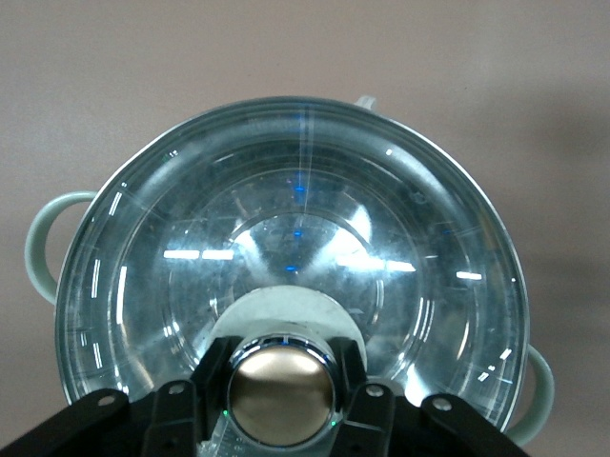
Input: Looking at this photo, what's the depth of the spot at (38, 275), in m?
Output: 0.201 meters
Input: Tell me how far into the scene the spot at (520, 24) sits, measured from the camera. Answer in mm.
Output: 313 millimeters
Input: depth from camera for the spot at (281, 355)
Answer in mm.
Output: 130 millimeters
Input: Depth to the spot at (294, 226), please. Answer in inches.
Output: 9.2 inches
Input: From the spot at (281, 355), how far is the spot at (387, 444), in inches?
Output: 2.0 inches
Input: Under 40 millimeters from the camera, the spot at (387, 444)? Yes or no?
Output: no
